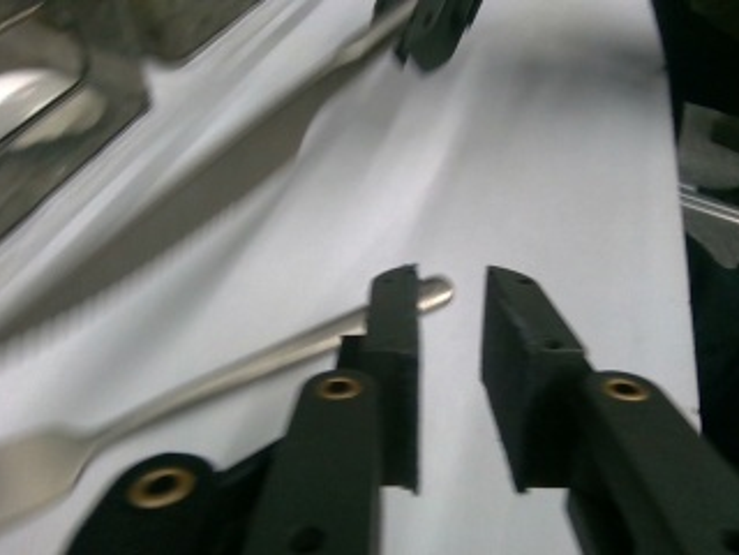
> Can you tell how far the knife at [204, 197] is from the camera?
216 mm
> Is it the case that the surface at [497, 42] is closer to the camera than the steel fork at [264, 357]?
No
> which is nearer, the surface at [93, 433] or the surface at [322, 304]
The surface at [93, 433]
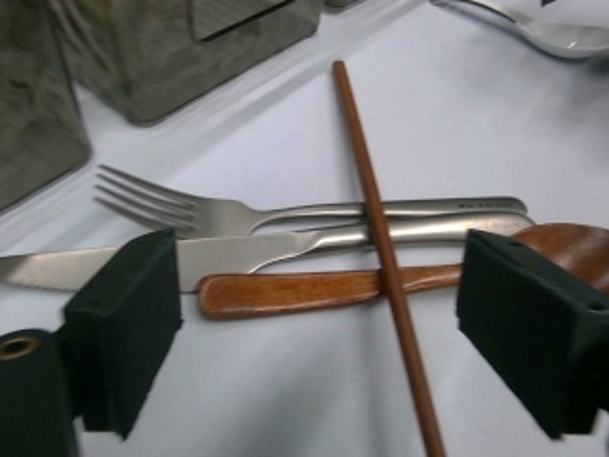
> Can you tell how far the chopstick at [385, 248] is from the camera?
160 mm
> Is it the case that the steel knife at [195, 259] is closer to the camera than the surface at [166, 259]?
No
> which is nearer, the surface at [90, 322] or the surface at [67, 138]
The surface at [90, 322]
